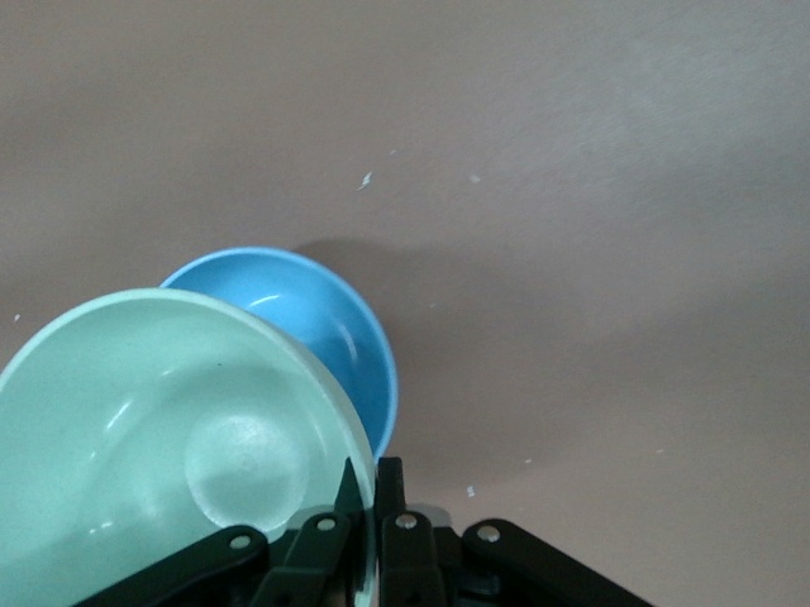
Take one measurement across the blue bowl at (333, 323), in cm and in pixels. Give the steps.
True size ≈ 11.4 cm
Opposite edges: (215, 252), (397, 401)
Apparent size = sqrt((397 - 215)^2 + (401 - 252)^2) = 235 px
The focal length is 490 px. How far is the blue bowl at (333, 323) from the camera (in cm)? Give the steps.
Distance = focal length * true size / apparent size = 490 * 11.4 / 235 = 23.8 cm
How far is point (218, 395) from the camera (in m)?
0.183
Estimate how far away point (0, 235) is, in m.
0.296
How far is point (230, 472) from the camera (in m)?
0.189
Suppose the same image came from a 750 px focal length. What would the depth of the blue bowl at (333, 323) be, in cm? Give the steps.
Distance = focal length * true size / apparent size = 750 * 11.4 / 235 = 36.4 cm
